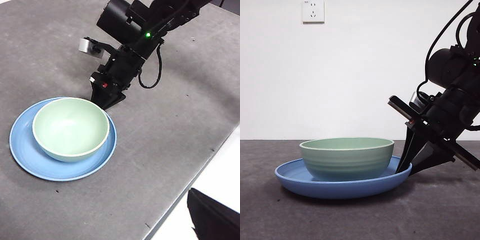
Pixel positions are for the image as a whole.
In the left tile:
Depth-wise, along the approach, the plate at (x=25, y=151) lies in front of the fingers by 32.8 centimeters.
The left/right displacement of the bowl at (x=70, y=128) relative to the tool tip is 4.9 centimeters to the left.
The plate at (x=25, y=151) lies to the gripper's left.
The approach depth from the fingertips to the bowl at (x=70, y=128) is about 38.3 centimeters.
